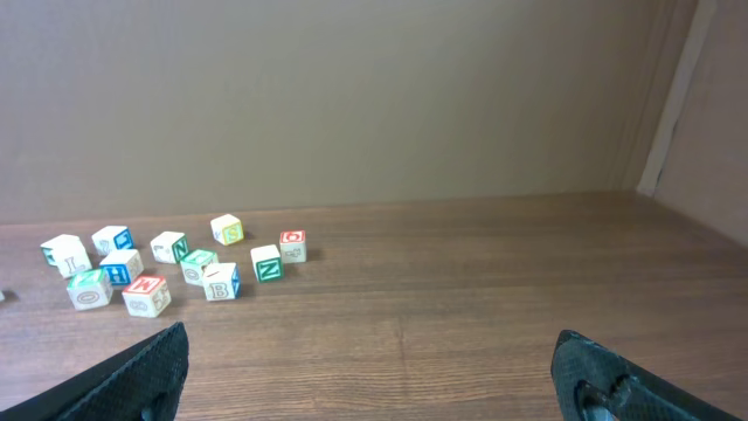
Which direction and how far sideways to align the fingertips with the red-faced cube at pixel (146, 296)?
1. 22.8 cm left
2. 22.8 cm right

1

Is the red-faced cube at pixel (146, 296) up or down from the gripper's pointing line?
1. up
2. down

2

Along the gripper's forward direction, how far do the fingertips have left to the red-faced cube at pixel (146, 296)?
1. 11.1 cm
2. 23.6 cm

2

